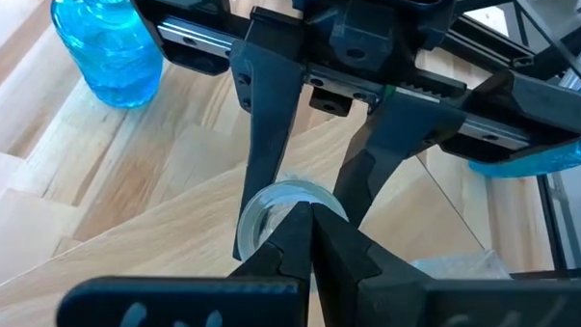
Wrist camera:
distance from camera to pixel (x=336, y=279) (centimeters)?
7.3
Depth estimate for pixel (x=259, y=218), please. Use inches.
4.4
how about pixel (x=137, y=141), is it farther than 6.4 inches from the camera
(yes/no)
yes
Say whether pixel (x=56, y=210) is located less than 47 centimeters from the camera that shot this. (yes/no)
yes
